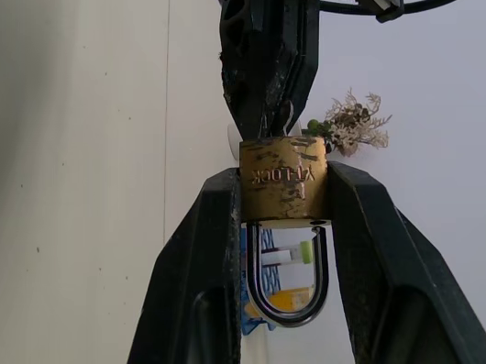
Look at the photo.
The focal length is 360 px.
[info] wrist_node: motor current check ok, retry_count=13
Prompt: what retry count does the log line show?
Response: the log line shows a retry count of 13.

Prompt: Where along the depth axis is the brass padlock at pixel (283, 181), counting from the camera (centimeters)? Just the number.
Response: 9.3

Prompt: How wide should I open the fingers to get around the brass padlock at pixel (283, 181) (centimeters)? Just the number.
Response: 2.2

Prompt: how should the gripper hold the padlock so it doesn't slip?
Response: grip it firmly by the body's sides

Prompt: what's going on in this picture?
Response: a black robot gripper is holding a worn padlock above a pale surface, with a plant and some small bottle-like items in the background.

